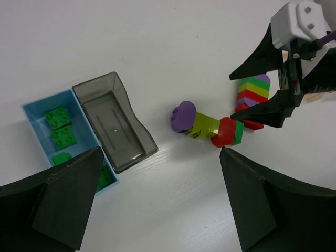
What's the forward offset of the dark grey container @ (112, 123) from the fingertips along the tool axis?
About 17.9 centimetres.
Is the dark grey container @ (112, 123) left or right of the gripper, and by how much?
10.2 centimetres to the left to line up with the dark grey container @ (112, 123).
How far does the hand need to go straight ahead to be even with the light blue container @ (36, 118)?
About 15.4 centimetres along the axis.
